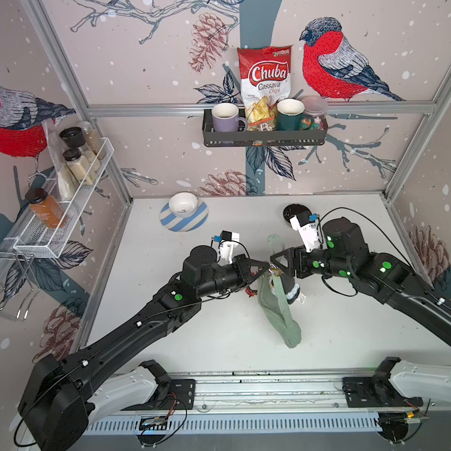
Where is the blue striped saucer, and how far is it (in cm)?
(173, 223), 113.5 cm
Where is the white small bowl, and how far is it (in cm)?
(183, 204), 116.2 cm
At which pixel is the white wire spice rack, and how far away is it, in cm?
(80, 173), 78.6 cm
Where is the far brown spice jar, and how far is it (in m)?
(96, 144), 0.874 m
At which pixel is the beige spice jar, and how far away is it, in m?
(80, 167), 0.774 m
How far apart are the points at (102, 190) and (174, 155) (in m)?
0.314
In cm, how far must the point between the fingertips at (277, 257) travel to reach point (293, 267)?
9.3
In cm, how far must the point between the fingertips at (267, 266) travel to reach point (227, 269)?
12.0
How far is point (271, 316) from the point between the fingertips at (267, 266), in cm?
14.5
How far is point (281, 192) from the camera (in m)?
1.265
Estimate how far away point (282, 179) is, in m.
1.239
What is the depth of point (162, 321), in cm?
51.6
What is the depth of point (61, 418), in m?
0.378
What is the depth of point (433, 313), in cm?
44.9
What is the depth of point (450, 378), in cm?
51.5
